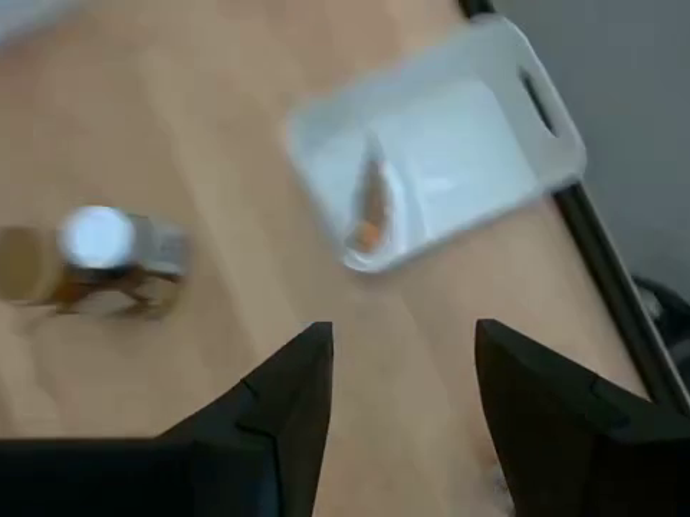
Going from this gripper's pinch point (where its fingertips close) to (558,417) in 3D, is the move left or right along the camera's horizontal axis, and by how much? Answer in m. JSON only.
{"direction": "right", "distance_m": 0.018}

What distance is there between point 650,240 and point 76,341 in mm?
1298

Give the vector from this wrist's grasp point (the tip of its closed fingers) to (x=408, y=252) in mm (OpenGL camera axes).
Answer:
(44, 25, -306)

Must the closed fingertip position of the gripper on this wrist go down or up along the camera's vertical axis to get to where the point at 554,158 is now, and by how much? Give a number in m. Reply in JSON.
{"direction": "up", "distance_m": 0.099}

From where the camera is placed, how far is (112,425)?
1.392 feet

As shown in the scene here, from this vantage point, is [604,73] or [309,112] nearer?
[309,112]

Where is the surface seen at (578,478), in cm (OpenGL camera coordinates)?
(3.2, -3.0, -6.2)

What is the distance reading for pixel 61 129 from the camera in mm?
455

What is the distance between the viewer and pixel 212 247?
433 millimetres

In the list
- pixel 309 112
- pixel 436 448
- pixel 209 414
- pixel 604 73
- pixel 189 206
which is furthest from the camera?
pixel 604 73

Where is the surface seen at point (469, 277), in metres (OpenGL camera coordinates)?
(0.111, -0.017, -0.411)

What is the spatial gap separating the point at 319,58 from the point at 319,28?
0.100ft

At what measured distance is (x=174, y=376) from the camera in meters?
0.424

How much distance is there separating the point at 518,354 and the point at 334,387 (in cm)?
34.4

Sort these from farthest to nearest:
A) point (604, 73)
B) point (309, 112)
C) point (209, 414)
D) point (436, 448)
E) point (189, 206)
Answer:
point (604, 73) > point (189, 206) > point (436, 448) > point (309, 112) > point (209, 414)

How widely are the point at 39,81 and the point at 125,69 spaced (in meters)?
0.088

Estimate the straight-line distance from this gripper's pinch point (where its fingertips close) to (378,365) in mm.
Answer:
312

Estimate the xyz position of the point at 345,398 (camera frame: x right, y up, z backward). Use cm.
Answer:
(0.1, -12.4, -41.1)

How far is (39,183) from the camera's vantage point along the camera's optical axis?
45.2cm

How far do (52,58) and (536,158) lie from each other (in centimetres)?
47.3

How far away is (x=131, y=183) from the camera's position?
445 mm

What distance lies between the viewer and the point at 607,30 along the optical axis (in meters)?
1.252

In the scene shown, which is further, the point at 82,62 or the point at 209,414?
the point at 82,62

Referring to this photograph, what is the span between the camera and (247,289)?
1.400 feet

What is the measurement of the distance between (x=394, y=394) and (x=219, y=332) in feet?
0.549

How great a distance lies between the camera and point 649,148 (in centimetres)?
121.1

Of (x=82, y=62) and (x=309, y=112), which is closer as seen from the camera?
(x=309, y=112)
